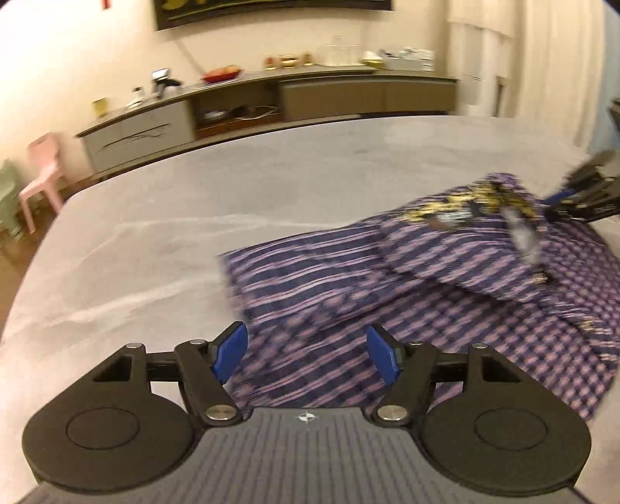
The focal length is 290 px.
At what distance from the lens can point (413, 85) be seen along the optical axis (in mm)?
1489

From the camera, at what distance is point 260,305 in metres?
0.171

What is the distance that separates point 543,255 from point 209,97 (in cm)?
169.0

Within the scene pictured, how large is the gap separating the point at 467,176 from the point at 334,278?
26.2 centimetres

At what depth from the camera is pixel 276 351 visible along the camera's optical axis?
154 mm

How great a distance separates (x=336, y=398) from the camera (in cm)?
13.5

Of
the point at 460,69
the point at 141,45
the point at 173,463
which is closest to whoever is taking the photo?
the point at 173,463

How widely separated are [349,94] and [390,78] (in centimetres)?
31.1

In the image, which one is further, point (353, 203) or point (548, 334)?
point (353, 203)

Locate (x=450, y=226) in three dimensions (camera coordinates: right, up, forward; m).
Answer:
(0.116, 0.026, 0.214)

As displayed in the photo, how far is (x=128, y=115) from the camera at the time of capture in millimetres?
1101

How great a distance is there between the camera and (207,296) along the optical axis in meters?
0.200

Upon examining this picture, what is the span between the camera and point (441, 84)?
4.998 ft

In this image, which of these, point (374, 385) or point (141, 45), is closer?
point (374, 385)

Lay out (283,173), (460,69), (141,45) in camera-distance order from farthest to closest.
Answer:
(460,69) → (141,45) → (283,173)

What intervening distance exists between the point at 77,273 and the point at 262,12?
1779mm

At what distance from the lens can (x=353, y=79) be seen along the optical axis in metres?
1.387

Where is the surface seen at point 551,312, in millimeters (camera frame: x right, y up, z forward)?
(176, -38, 150)

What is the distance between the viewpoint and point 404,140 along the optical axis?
416 mm

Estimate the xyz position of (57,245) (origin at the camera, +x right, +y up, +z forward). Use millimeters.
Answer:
(-318, 18, 270)

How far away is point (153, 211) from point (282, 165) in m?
0.170

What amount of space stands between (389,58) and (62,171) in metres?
2.234

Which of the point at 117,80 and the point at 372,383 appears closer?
the point at 372,383
